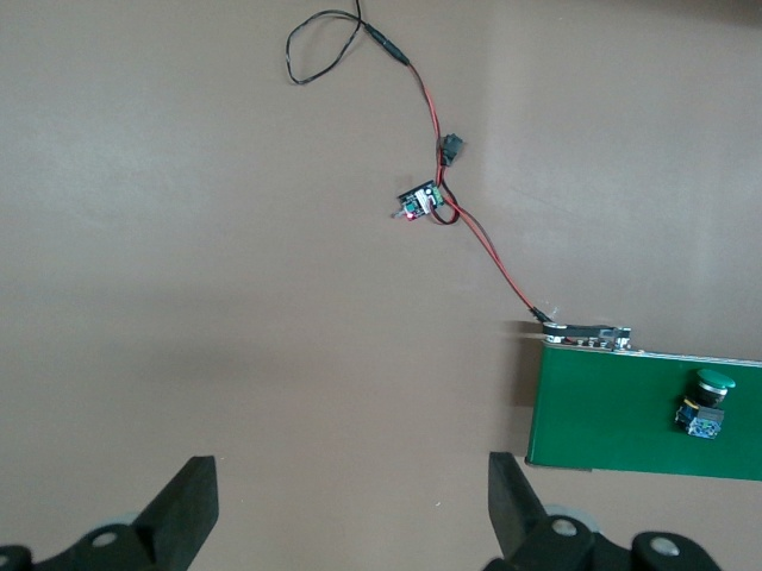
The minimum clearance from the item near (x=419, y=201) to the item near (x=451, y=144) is 26 millimetres.
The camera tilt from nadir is 6°.
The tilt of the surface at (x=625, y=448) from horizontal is 2°.
